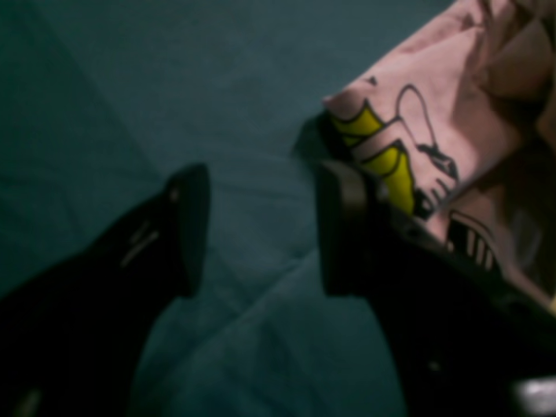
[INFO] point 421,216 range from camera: 19.7 cm
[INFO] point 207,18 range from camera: 17.3 cm
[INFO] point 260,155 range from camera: 18.1 cm
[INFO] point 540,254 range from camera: 25.6 cm
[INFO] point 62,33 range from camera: 14.7 cm
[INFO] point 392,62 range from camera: 21.1 cm
